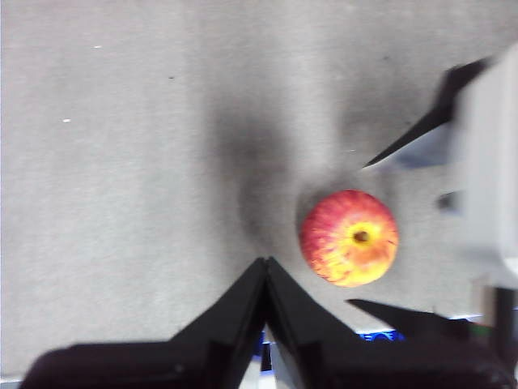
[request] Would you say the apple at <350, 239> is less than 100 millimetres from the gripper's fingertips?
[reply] Nope
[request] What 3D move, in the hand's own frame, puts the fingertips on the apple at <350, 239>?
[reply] Right: 67 millimetres; down: 64 millimetres; forward: 156 millimetres
